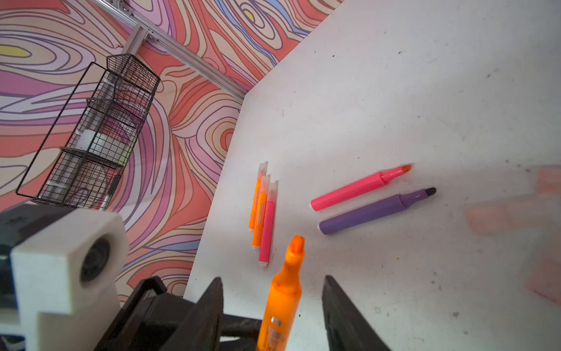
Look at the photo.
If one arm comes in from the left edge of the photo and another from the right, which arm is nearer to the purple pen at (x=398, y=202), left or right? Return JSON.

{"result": "right"}

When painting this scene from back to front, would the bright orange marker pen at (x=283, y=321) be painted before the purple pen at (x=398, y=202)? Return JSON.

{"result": "no"}

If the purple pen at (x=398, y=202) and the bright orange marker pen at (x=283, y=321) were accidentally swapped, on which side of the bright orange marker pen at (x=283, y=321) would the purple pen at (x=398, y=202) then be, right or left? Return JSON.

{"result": "left"}

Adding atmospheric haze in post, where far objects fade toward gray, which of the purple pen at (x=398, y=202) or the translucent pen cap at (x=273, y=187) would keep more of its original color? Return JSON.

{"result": "the purple pen"}

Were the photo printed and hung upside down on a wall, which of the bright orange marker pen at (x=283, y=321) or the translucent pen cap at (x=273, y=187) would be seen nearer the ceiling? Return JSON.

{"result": "the bright orange marker pen"}

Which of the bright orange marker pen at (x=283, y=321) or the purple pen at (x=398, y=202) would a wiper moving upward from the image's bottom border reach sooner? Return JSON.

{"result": "the bright orange marker pen"}

